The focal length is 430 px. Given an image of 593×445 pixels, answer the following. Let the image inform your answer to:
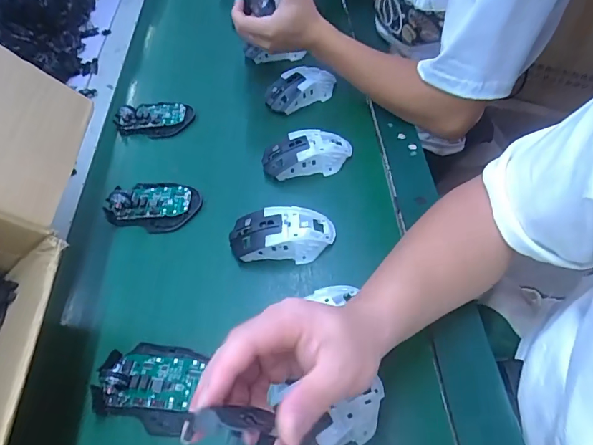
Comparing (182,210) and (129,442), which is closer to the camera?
(129,442)

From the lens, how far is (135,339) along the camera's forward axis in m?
0.450

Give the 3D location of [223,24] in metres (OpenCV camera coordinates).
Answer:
(-0.161, -0.438, 0.926)

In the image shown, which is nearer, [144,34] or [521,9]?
[521,9]

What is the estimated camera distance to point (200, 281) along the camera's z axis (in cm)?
47.7

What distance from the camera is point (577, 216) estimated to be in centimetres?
31.5

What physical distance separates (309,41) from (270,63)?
0.426 feet

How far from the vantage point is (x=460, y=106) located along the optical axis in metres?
0.521

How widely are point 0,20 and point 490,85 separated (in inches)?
32.50

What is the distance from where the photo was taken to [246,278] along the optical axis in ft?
1.560

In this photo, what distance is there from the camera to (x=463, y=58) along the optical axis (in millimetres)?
477

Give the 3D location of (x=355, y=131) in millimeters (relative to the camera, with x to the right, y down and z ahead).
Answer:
(89, -137, 635)

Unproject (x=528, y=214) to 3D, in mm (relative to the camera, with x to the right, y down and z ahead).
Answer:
(193, -7, 355)

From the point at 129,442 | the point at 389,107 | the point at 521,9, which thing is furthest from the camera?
the point at 389,107

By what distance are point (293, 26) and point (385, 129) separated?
0.608 ft

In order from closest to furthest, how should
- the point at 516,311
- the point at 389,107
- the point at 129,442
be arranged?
the point at 129,442 < the point at 516,311 < the point at 389,107

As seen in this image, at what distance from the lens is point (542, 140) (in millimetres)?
361

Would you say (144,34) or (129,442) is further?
(144,34)

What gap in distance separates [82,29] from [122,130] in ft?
1.057

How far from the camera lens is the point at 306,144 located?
1.747ft

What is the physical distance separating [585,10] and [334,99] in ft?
2.869

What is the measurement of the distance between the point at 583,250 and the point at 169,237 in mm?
416

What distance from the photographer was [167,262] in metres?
0.493
